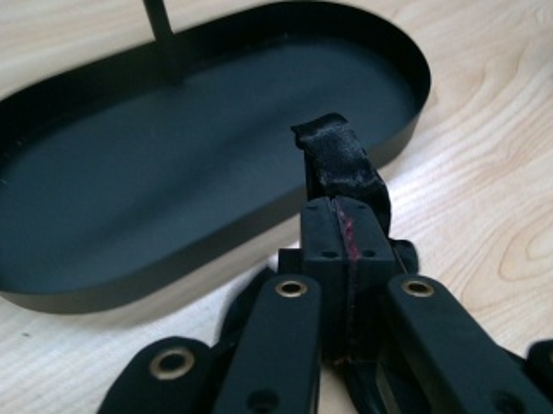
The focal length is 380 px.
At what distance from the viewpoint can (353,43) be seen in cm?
29.3

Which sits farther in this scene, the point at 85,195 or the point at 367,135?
the point at 367,135

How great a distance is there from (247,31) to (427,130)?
0.504 feet

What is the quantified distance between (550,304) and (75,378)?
0.761 feet

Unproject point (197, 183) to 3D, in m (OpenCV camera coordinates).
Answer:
(-0.047, -0.014, 0.226)

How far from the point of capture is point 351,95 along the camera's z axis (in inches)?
10.50

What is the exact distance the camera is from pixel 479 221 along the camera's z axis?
0.689 ft

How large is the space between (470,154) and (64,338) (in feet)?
0.827

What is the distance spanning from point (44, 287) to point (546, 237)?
271 millimetres

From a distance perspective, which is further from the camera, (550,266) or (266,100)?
(266,100)

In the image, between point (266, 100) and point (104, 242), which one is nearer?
point (104, 242)

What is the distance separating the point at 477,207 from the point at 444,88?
0.343 ft

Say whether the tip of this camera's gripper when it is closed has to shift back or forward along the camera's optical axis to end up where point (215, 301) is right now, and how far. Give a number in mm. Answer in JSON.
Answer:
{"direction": "forward", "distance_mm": 78}

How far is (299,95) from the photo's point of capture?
267 millimetres

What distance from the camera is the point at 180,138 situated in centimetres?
24.5

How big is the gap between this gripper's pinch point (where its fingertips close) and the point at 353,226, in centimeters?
2.0

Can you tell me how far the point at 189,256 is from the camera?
0.180 metres

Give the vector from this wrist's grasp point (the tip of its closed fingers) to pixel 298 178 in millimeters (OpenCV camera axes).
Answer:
(-3, -24, 115)

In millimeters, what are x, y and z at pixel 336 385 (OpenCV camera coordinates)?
(26, 79, 164)

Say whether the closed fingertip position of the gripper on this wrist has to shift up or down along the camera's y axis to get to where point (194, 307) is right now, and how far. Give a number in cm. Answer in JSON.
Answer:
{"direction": "down", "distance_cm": 4.4}

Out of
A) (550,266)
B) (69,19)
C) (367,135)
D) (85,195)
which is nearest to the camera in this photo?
(550,266)

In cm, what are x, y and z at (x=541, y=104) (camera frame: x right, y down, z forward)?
(19.3, -7.5, 26.1)

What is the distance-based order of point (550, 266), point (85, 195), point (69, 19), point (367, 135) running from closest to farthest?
1. point (550, 266)
2. point (85, 195)
3. point (367, 135)
4. point (69, 19)

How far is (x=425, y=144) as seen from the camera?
241mm

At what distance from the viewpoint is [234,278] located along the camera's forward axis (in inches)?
7.70

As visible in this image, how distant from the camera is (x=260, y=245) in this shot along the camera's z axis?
20.5 cm

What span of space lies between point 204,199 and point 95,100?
111 millimetres
